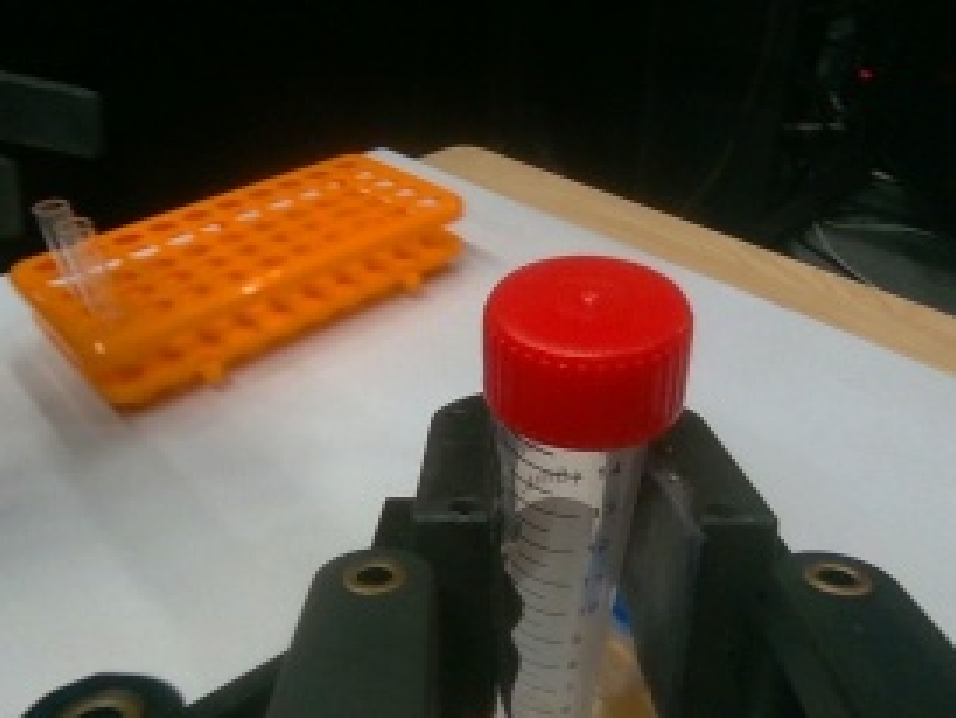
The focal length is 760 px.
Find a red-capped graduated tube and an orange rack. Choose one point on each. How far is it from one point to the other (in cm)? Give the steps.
Red-capped graduated tube: pixel (586, 330), depth ≈ 7.4 cm
Orange rack: pixel (232, 271), depth ≈ 41.2 cm
Gap across the image ≈ 16.3 cm
Depth gap = 41.2 − 7.4 = 33.8 cm
Total distance = √(gap across the image² + depth gap²) = √(16.3² + 33.8²) = 37.5 cm
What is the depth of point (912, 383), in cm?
39.1
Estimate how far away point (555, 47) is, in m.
1.60
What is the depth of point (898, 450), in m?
0.35
